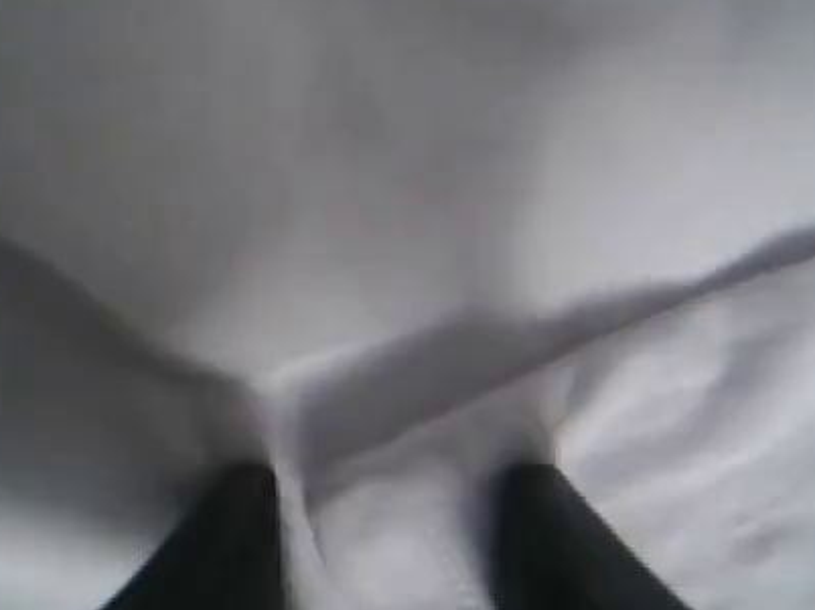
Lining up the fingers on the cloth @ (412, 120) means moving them 0.1 inches to the right and 1.9 inches up.
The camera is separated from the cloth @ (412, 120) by 4.2 inches.
